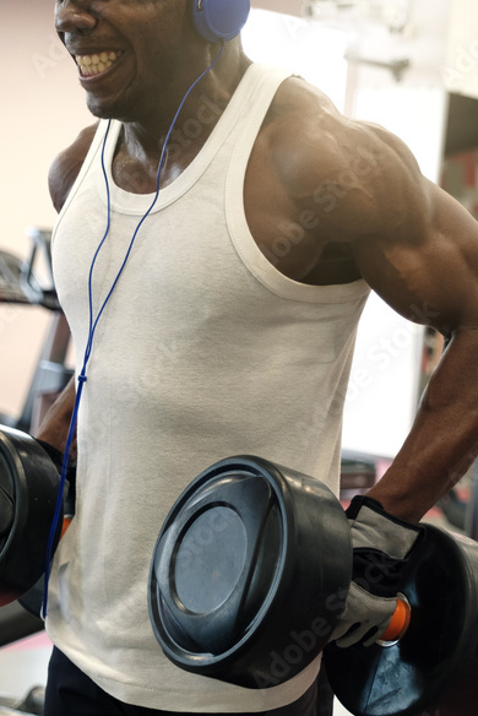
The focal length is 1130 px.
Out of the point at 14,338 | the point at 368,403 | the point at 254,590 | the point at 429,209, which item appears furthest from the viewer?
the point at 14,338

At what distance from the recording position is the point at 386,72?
684 cm

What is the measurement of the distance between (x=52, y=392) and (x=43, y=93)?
3.48m

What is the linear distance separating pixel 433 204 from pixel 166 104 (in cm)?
30

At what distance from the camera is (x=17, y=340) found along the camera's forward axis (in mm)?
8259

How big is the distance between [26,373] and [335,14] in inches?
135

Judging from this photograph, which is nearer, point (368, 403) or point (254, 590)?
point (254, 590)

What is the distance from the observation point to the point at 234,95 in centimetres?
120

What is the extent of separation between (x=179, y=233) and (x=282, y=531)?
0.34 meters

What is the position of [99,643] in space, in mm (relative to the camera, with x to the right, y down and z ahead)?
(-148, 303, 1180)

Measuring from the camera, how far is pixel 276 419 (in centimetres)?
115

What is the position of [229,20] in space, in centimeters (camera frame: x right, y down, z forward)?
(-1, -34, 117)

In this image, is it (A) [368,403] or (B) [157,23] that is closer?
(B) [157,23]

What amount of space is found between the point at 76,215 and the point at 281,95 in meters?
0.27

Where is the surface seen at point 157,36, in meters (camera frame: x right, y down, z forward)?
(-0.08, -0.33, 1.18)

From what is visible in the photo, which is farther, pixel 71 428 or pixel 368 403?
pixel 368 403

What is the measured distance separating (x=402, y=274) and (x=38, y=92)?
754cm

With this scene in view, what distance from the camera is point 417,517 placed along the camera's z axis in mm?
1152

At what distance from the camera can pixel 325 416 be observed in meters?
1.20

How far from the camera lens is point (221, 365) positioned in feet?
3.72

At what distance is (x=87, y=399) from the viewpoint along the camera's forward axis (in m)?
1.25

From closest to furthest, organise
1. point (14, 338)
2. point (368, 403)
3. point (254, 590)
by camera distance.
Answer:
point (254, 590)
point (368, 403)
point (14, 338)

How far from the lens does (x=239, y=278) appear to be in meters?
1.10
